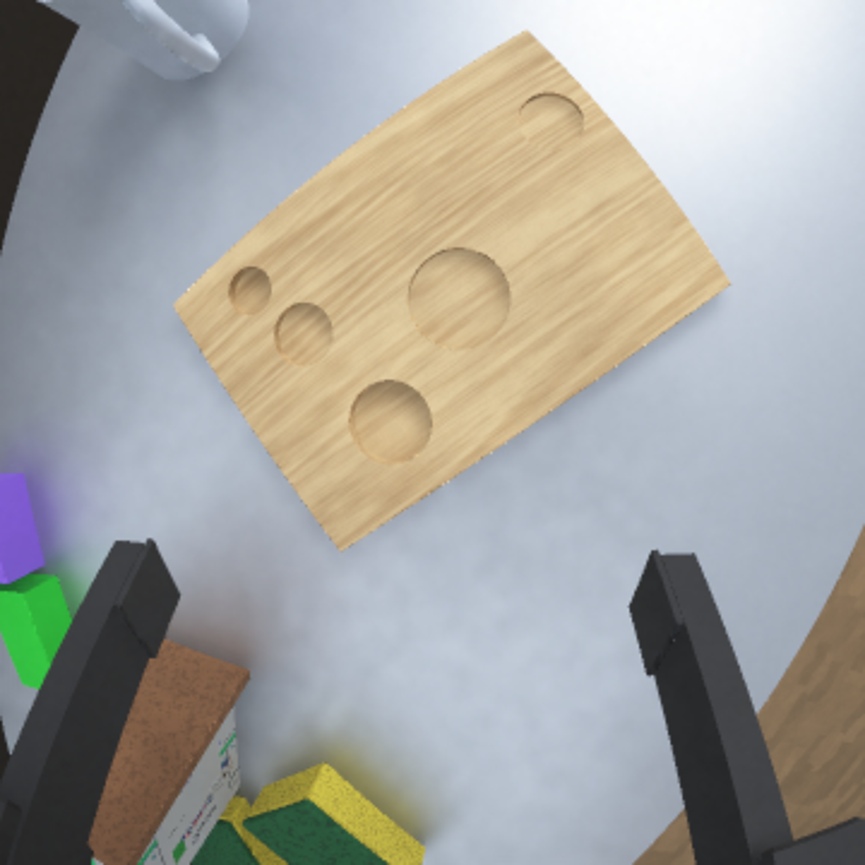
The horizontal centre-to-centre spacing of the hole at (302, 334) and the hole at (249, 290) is 3.4 cm.
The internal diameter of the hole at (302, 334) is 2.8 cm.
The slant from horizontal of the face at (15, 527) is 90°.
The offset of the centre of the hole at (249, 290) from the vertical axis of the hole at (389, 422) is 8.8 cm.
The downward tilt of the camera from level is 77°.
